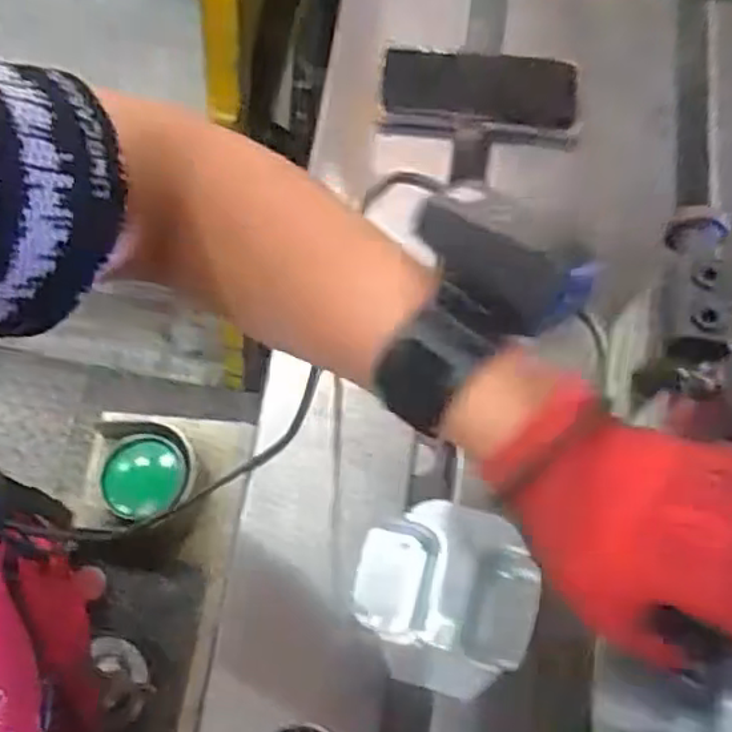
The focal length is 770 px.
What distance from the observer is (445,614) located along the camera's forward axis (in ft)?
1.522

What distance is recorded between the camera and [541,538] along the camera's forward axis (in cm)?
29.1

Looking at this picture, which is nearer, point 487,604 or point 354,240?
point 354,240

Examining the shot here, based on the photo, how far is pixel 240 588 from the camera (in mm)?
510

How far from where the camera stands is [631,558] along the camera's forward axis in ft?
0.914

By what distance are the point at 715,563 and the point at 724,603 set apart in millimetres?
14

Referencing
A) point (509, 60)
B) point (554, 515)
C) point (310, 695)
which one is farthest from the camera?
point (509, 60)

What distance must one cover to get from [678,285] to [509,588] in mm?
224

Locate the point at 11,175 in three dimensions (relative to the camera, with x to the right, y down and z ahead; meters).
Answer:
(-0.116, -0.061, 0.250)

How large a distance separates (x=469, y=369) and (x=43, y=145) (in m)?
0.172

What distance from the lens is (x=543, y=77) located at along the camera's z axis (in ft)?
2.311

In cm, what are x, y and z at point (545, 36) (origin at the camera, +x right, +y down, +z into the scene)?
(14.7, -27.1, 72.3)

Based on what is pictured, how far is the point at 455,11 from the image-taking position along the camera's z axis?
0.762 meters

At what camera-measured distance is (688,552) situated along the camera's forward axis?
0.276m

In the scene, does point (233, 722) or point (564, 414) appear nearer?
point (564, 414)

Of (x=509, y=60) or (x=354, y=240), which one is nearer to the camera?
(x=354, y=240)

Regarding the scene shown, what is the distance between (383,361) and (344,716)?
1.000 feet

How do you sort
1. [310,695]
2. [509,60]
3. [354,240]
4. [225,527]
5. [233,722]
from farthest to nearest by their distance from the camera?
[509,60], [225,527], [310,695], [233,722], [354,240]

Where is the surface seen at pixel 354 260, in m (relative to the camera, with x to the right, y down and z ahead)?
(-0.006, -0.043, 0.334)

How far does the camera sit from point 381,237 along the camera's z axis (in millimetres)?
337

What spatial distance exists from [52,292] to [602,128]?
1.708 feet

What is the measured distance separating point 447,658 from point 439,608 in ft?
0.102

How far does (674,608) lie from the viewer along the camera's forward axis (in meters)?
0.278
